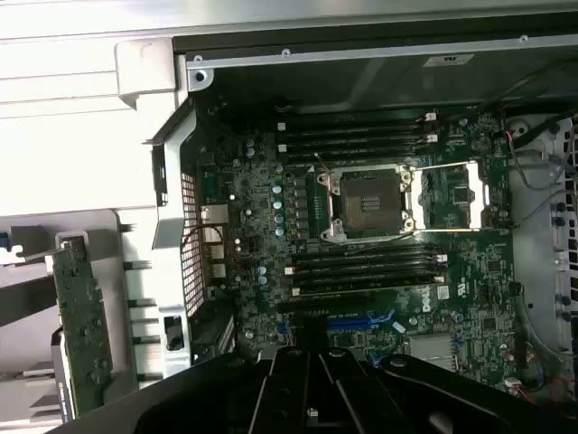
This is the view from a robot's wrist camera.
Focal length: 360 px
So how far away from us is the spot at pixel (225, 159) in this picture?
350 millimetres.
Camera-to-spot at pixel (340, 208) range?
351 millimetres.
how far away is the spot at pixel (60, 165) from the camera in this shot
365 millimetres.
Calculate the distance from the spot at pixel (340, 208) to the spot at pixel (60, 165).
291 millimetres.
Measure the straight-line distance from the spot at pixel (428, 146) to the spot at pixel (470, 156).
45 millimetres.
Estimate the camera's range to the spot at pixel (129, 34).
360 millimetres.
